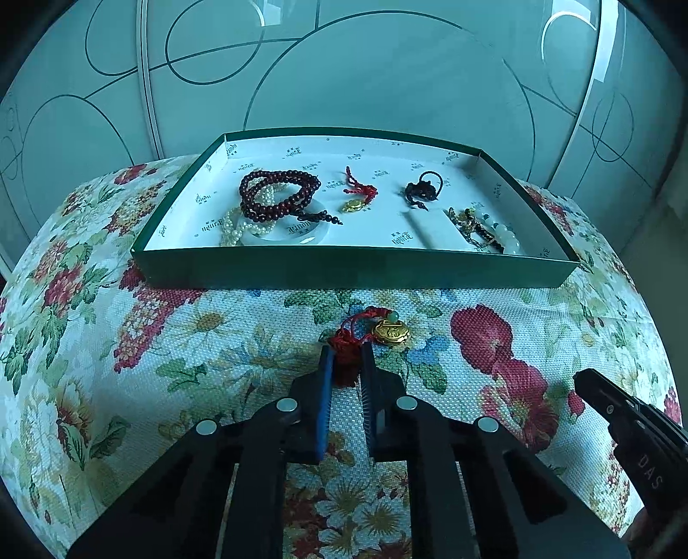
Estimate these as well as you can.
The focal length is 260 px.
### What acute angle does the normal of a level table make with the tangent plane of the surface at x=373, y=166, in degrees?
88

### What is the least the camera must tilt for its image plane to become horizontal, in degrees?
41

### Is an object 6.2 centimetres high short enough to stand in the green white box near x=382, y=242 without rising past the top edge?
Nope

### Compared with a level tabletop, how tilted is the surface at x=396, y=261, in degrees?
87

